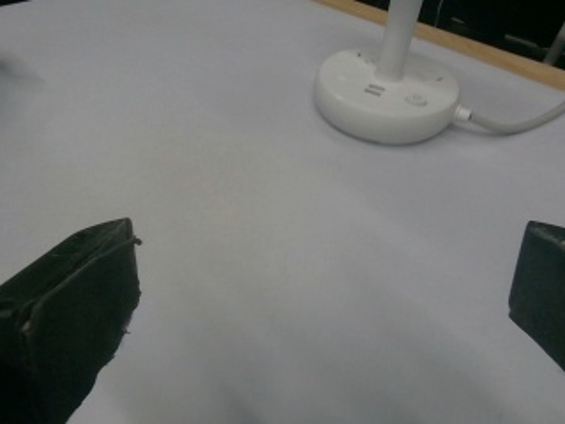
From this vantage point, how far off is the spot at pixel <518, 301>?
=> 8.5 cm
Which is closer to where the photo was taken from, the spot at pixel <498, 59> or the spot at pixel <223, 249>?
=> The spot at pixel <223, 249>
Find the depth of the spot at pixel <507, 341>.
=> 19.4 cm
